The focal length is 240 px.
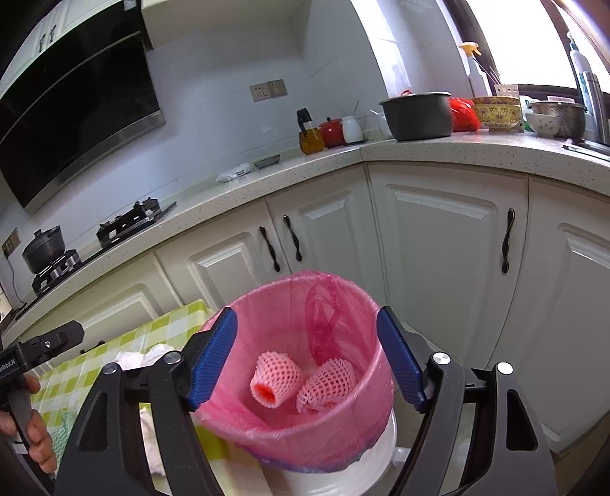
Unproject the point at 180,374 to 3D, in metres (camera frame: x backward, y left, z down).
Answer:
(-0.070, 0.047, 0.046)

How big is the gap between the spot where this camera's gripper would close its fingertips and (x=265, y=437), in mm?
112

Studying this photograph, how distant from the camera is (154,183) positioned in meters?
0.872

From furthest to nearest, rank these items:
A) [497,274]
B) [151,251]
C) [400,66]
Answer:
[400,66], [151,251], [497,274]

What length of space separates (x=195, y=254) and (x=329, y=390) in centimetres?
41.4

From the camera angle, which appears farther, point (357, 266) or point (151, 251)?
point (357, 266)

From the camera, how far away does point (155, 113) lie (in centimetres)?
69.3

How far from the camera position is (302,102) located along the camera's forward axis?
1.022 metres

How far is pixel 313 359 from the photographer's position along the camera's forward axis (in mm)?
404

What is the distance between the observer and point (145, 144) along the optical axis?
79.6cm

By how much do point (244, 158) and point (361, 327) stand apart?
3.170 ft

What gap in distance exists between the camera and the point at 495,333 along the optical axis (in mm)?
401

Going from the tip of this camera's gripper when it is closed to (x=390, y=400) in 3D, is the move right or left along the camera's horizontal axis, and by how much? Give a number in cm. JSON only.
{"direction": "right", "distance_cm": 8.7}

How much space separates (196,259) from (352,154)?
1.545 ft

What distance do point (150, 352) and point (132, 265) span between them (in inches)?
9.32

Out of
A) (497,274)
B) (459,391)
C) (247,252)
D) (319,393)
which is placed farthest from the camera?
(247,252)

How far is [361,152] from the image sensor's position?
1.882ft

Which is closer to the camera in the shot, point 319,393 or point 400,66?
point 319,393

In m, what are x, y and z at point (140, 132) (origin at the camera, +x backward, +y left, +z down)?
(-0.727, 0.711, -0.512)

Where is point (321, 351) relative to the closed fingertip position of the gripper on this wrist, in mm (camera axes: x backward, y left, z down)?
(-262, -25, 140)

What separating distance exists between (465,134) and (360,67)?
499 millimetres

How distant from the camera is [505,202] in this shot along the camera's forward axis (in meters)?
0.291

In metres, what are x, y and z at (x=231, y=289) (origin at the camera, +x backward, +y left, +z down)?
(-0.577, 0.190, 0.094)

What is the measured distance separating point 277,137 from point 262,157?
0.122m

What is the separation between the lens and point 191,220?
1.509 ft

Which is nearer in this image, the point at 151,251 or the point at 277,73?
the point at 151,251

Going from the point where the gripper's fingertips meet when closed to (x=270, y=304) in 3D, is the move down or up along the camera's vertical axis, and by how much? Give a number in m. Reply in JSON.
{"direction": "down", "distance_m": 0.044}
